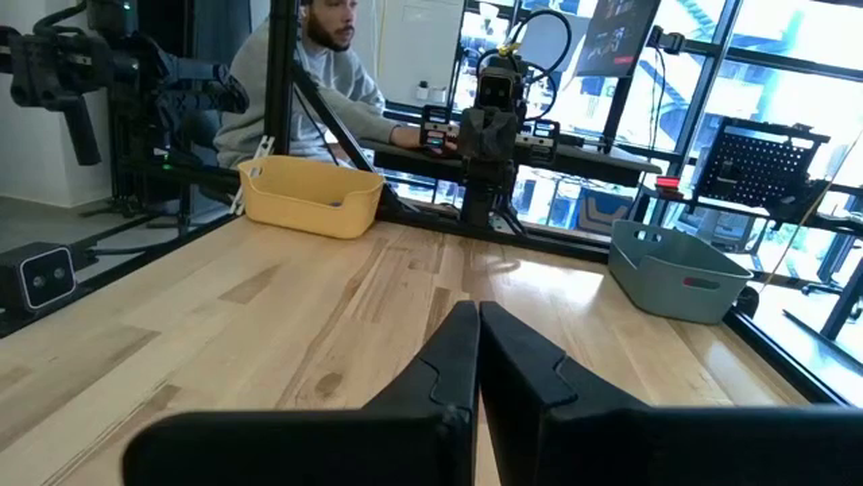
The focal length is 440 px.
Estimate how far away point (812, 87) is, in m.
3.196
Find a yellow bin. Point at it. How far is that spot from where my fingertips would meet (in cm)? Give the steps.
Where the fingertips would meet: at (482, 319), depth ≈ 10.9 cm
Yellow bin: at (321, 208), depth ≈ 62.6 cm
Ahead = object depth - fingertip depth = 62.6 - 10.9 = 51.7 cm
Right of the fingertips ≈ -17.9 cm
Down from the fingertips ≈ -6.9 cm
Total distance = √(ahead² + right² + down²) = √(51.7² + (-17.9)² + (-6.9)²) = 55.1 cm
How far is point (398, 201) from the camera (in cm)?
76.1
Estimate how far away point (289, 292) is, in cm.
48.0
